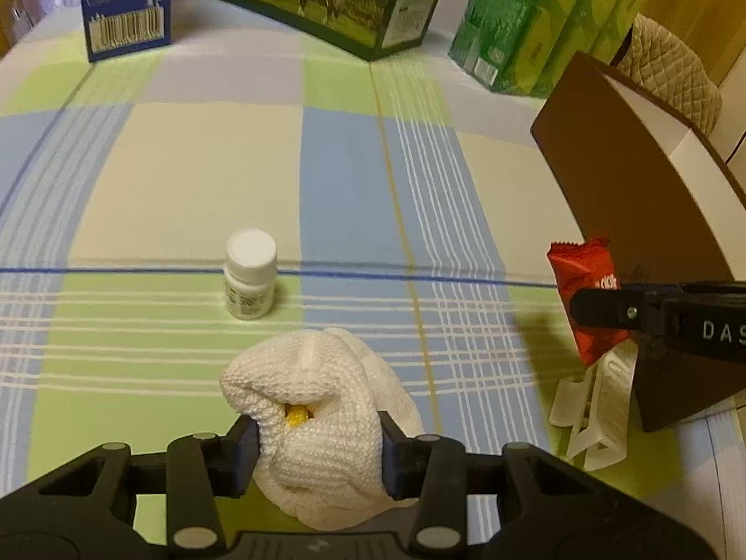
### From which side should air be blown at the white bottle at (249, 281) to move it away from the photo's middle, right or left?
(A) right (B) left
A

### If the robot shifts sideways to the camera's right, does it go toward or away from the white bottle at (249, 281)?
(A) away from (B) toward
A

